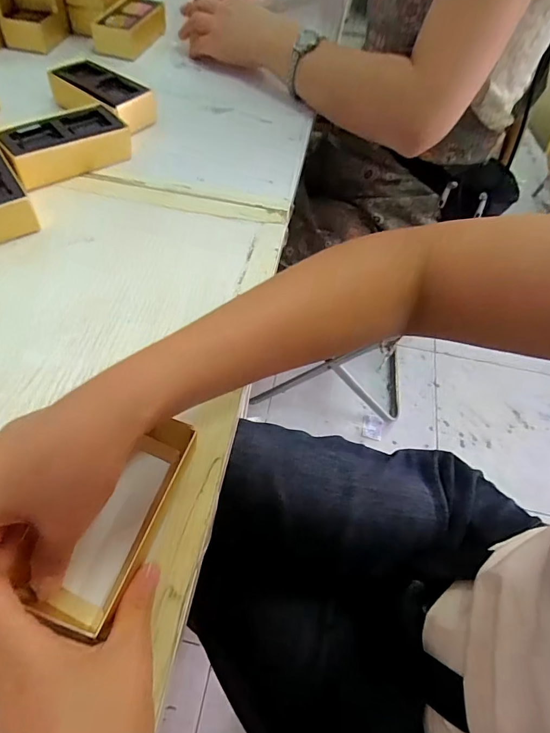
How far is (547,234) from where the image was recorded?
0.254m

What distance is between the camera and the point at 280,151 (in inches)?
19.79

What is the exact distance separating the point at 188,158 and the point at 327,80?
0.573 ft

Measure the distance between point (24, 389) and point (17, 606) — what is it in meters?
0.162

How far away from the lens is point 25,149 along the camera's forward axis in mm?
406

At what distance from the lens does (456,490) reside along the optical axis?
17.86 inches

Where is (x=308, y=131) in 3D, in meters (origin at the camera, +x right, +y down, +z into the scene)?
(0.033, -0.260, 0.522)

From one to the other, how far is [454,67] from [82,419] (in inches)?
19.97

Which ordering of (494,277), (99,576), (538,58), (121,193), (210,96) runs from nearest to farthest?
(99,576) → (494,277) → (121,193) → (210,96) → (538,58)

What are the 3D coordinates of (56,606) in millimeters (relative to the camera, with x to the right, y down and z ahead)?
(-115, 127, 198)

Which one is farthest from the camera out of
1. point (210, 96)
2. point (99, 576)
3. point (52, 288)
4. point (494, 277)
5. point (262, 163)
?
point (210, 96)

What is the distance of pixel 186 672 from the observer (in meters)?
0.759

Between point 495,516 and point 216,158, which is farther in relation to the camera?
point 216,158

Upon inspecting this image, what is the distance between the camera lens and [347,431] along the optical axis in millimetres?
1140

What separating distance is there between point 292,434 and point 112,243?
9.33 inches

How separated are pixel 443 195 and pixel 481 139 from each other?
3.17 inches

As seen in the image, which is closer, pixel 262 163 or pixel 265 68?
pixel 262 163

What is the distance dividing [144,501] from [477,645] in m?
0.259

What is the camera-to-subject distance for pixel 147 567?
0.680 ft

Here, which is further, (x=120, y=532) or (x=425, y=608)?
(x=425, y=608)

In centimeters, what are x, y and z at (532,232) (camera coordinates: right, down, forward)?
(13.9, -7.0, 25.8)

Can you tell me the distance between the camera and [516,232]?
0.858 ft

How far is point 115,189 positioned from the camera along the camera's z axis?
0.421 meters
